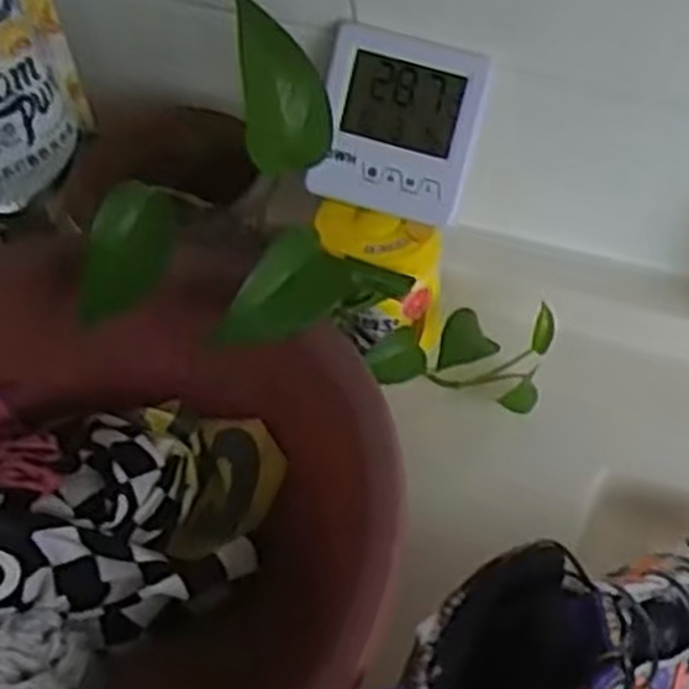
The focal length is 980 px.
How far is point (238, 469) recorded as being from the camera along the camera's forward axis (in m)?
0.611

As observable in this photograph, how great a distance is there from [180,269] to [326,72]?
0.146m

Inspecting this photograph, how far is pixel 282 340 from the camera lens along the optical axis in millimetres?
536

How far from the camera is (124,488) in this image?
1.845 feet

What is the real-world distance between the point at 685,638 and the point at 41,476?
1.210 feet

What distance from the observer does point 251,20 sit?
521 mm

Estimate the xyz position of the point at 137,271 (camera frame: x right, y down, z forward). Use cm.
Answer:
(-10.8, -3.7, 56.0)

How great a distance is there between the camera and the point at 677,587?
0.460m

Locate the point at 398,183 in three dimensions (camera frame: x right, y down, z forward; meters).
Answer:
(0.034, -0.093, 0.596)

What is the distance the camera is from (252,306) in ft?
1.729

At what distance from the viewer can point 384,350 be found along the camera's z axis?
58.3 centimetres

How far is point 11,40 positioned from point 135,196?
0.162 m

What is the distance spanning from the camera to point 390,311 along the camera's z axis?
62.6 centimetres

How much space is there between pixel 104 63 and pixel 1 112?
0.084 metres

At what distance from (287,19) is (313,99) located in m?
0.133

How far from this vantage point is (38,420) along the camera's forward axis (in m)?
0.651

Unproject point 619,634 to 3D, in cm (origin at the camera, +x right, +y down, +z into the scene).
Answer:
(11.3, 12.0, 38.6)

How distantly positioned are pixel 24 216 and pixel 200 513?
25.4 centimetres
